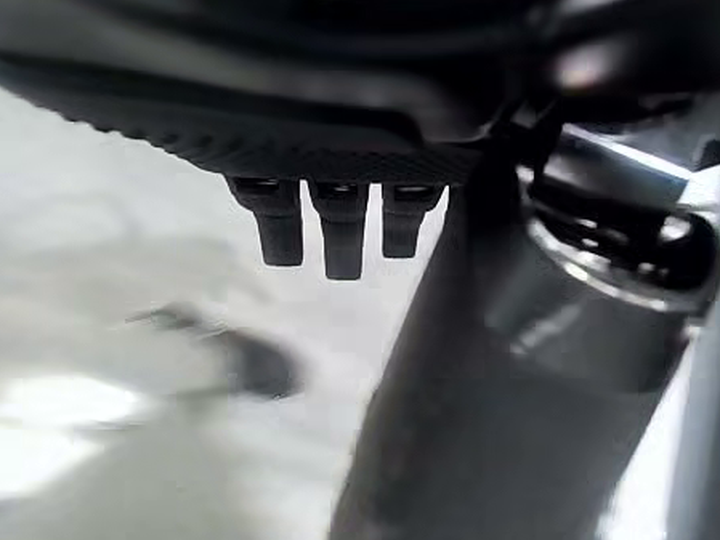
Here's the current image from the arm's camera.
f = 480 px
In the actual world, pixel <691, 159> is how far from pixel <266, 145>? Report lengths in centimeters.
About 5.9 cm apart.

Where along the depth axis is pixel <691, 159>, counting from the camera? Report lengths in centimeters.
Somewhere near 6.1 cm.

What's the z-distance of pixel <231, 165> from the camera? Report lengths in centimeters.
It's roughly 8.4 cm from the lens.

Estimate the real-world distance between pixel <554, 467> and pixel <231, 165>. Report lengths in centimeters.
Around 6.9 cm.

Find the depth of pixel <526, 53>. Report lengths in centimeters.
Looks like 5.4 cm.

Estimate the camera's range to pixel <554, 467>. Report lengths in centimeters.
The depth is 6.9 cm.

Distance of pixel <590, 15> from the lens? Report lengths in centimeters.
5.0 cm or so.

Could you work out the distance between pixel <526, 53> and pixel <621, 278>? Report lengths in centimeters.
roughly 2.9 cm

